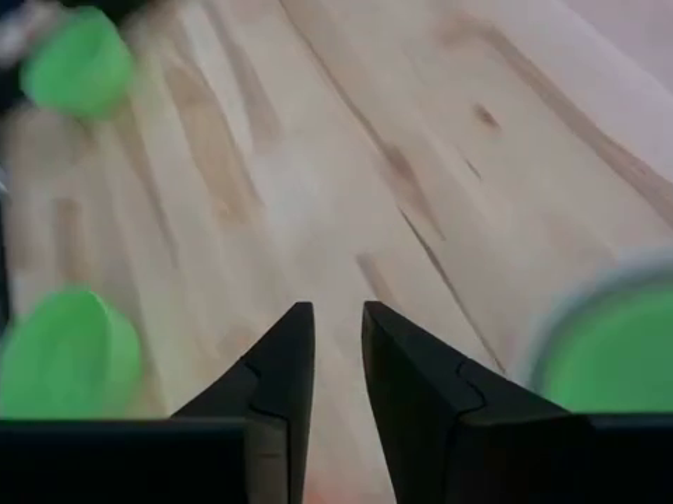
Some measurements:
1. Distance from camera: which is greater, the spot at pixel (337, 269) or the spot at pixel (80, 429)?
The spot at pixel (337, 269)
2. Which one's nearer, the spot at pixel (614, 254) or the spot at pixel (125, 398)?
The spot at pixel (614, 254)
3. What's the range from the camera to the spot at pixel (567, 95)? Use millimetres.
314 millimeters
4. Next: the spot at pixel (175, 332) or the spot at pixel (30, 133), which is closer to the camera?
The spot at pixel (175, 332)
